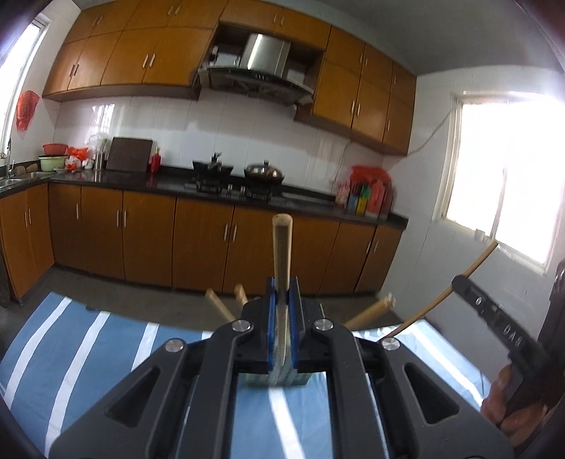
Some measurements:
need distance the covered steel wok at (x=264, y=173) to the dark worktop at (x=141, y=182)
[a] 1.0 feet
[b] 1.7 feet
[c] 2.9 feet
c
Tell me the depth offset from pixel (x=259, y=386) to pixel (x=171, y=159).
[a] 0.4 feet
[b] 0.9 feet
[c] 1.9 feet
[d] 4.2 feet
d
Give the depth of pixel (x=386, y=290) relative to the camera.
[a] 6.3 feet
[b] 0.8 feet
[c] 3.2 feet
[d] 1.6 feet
a
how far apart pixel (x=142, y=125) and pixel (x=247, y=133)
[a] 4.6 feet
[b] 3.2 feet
b
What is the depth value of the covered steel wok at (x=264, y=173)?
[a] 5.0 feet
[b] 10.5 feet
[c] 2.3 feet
a
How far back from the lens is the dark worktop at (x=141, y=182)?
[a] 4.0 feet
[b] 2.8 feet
a
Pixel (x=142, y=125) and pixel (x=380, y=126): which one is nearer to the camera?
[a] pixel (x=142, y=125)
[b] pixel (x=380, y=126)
a
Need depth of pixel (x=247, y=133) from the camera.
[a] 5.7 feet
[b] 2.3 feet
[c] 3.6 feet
a
